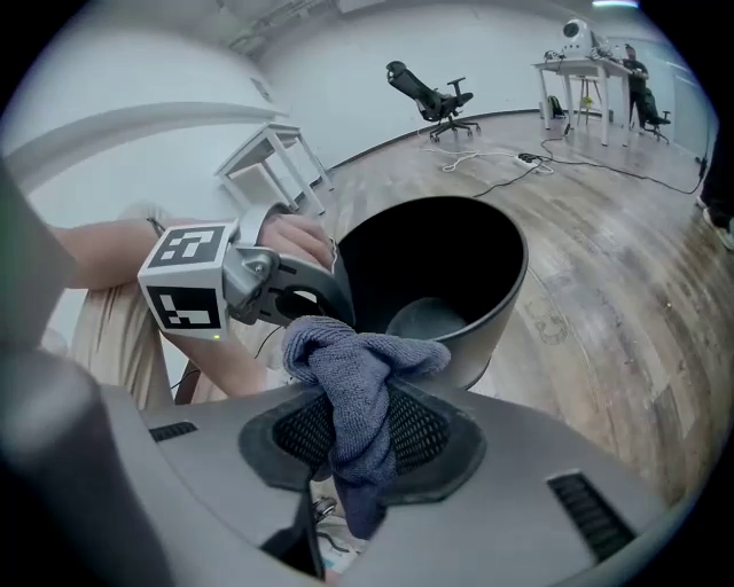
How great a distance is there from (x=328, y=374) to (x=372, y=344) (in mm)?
26

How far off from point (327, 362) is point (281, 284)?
8.8cm

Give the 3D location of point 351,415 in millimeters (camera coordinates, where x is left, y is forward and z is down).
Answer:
(6, 75, 62)

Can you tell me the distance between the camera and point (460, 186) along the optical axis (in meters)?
0.711

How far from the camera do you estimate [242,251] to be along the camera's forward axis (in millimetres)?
112

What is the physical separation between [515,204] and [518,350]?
1.815 feet

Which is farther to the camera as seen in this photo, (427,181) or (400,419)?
(427,181)

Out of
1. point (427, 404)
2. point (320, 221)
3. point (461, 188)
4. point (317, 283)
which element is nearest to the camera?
point (427, 404)

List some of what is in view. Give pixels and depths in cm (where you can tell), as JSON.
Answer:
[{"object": "blue-grey cloth", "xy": [365, 373], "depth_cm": 8.1}, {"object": "black trash bin", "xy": [465, 288]}]

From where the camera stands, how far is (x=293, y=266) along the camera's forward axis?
0.430 ft

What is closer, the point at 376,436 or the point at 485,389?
the point at 376,436

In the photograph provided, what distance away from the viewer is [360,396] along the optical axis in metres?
0.077

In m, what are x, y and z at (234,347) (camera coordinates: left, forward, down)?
(0.238, 0.269, 0.106)

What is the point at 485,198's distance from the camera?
1.866ft

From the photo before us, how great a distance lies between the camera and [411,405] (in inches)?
2.89

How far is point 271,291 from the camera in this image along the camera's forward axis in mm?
145

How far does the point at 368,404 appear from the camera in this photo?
0.078 meters

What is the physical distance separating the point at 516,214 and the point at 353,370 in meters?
0.708
